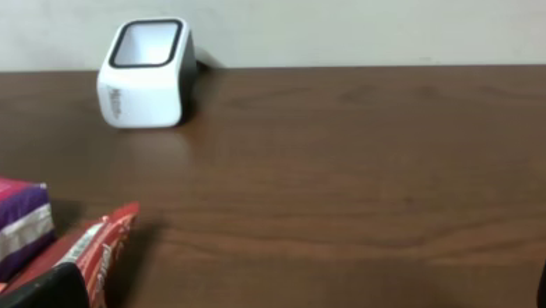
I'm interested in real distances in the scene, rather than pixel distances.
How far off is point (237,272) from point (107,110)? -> About 0.261 metres
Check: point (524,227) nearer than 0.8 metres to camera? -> Yes
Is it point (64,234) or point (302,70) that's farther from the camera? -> Point (302,70)
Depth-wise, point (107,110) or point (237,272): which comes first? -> Point (237,272)
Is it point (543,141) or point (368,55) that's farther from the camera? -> Point (368,55)
